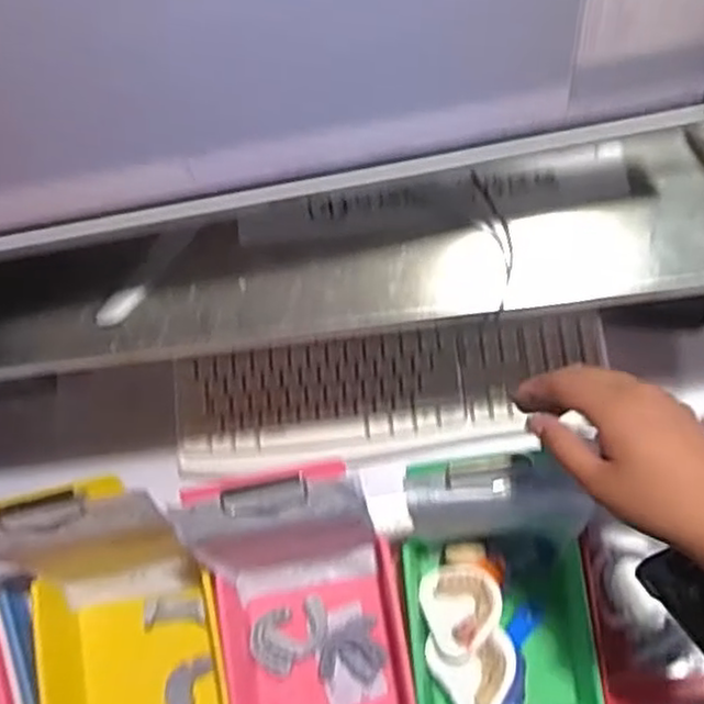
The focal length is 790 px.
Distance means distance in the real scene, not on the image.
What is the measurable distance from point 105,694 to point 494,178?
0.568 m

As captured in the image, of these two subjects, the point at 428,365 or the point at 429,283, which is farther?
the point at 428,365

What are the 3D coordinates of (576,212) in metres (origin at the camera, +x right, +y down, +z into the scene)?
(0.170, -0.106, 0.587)

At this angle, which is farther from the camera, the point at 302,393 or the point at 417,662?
the point at 302,393

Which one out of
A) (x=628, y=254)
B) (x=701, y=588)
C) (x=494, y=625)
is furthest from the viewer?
(x=494, y=625)

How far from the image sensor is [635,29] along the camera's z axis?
41.6 centimetres

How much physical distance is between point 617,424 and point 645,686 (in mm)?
361

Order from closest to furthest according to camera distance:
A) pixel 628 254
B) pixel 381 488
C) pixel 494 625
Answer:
pixel 628 254 → pixel 494 625 → pixel 381 488

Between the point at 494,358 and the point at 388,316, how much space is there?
0.223 meters

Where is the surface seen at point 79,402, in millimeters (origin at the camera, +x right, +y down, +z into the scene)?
(-275, 52, 827)

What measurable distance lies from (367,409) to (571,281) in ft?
0.845

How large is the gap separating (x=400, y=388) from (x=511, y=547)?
0.598 ft

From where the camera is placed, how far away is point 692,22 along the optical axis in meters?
0.418

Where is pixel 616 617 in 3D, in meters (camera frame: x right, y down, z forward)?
(0.234, 0.235, 0.676)

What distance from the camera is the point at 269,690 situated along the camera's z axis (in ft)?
2.329

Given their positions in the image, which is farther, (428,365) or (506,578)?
(428,365)

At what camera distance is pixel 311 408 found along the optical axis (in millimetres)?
766

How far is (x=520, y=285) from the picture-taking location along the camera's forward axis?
0.579 meters

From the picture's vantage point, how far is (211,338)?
1.901ft

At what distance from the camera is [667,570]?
0.471 meters

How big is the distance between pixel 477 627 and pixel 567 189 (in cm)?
36.7

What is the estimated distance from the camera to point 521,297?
0.576 m

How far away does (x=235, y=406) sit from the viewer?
30.43 inches
